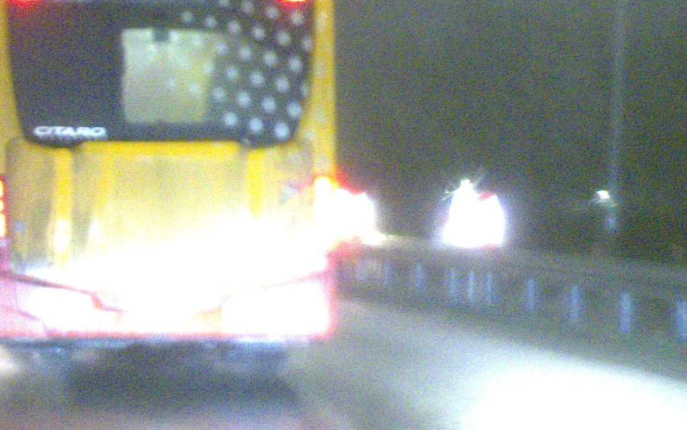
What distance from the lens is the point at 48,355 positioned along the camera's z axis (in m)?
14.9

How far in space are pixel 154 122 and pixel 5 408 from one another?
2.16m

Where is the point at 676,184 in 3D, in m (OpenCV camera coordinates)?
(6.39, -0.57, 42.68)

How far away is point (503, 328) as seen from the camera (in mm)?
22616

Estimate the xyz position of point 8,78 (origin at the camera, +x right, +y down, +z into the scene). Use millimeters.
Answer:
(-2252, -909, 14818)

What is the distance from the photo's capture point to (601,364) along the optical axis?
1926 cm

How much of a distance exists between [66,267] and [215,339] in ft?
3.65

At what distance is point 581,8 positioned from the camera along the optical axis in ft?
173

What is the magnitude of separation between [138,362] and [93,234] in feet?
3.01

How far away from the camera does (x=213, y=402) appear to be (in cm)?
1487

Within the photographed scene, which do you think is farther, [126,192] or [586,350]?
[586,350]

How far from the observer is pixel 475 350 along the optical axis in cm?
2559

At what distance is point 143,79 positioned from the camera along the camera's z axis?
587 inches

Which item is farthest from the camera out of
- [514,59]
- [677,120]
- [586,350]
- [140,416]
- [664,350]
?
[514,59]

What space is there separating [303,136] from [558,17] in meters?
38.6

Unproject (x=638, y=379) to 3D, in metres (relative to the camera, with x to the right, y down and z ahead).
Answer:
(2.32, 1.29, 17.54)

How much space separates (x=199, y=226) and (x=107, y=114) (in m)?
0.97

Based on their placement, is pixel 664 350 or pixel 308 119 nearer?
pixel 308 119

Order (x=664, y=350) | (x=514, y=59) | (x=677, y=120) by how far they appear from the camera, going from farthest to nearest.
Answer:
1. (x=514, y=59)
2. (x=677, y=120)
3. (x=664, y=350)

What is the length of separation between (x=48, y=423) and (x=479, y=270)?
1122 centimetres

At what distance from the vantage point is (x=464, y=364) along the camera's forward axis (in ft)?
84.0

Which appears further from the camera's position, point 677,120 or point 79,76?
point 677,120

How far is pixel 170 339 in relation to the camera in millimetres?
14956
